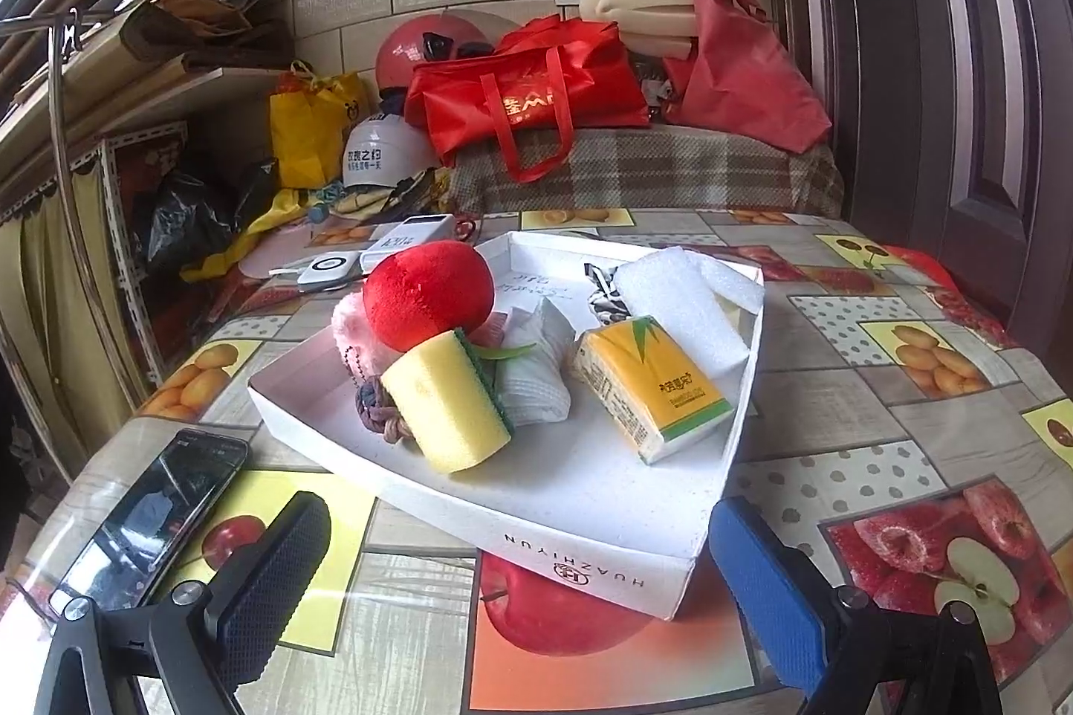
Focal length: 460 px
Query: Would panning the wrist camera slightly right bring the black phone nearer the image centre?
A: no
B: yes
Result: A
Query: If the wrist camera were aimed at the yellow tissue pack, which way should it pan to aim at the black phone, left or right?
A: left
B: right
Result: A
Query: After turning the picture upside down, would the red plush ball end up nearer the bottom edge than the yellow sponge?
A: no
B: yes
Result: B
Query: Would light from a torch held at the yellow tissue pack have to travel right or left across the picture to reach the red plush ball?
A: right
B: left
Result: B
